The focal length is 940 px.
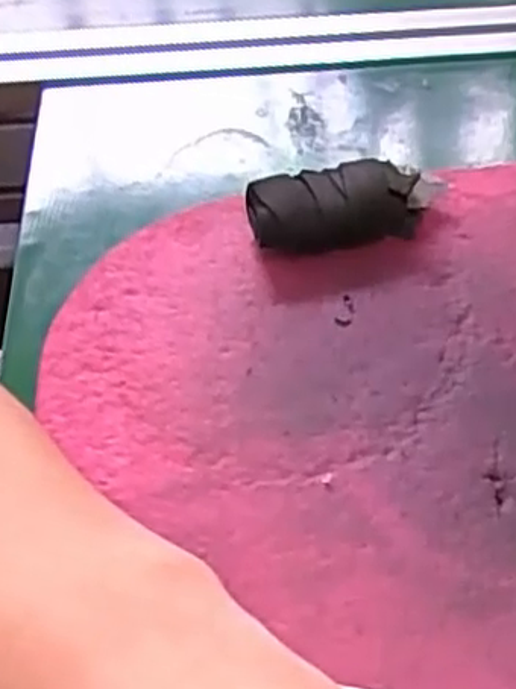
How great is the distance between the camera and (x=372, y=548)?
0.256 m

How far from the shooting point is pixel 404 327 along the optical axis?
0.996 ft

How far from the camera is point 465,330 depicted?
301 millimetres

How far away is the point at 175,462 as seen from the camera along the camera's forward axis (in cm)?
27.7

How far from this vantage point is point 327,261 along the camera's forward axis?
1.055 feet

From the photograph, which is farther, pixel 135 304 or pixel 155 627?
pixel 135 304

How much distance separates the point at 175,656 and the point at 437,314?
176mm

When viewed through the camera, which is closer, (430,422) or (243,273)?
(430,422)

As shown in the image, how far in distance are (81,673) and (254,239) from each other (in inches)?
7.65

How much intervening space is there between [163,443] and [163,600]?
0.362 feet

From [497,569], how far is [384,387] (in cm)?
6.7

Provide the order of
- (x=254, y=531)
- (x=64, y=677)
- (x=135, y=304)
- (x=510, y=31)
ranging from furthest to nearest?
(x=510, y=31)
(x=135, y=304)
(x=254, y=531)
(x=64, y=677)

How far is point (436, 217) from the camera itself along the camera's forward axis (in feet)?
1.100

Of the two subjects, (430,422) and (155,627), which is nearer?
(155,627)

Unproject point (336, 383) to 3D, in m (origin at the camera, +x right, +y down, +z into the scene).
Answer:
(0.025, 0.012, 0.293)

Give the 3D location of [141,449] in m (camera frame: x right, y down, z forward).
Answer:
(-0.034, 0.031, 0.281)

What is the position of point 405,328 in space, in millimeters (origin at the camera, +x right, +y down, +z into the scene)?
(48, -5, 303)

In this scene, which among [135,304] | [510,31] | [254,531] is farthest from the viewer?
[510,31]

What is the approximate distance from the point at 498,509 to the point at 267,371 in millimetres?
84

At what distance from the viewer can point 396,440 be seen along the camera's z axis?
0.906 ft

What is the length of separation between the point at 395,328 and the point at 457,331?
0.067ft

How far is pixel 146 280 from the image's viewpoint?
32.6 centimetres

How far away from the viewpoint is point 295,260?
32.5 cm
